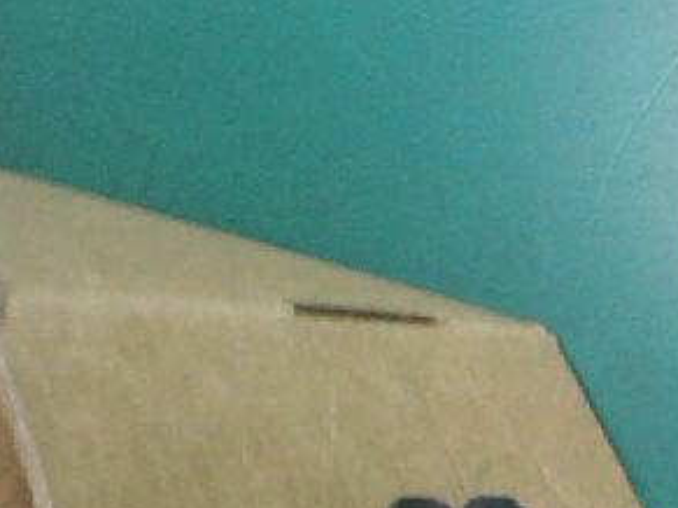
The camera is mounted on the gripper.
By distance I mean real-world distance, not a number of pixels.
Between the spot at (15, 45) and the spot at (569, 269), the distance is 18 cm.
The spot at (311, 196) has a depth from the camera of 30 cm.
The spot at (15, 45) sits 35 cm from the camera.
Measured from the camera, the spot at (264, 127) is 31 cm away.
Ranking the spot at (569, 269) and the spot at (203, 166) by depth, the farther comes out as the spot at (203, 166).
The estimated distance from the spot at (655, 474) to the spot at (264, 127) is 14 cm.
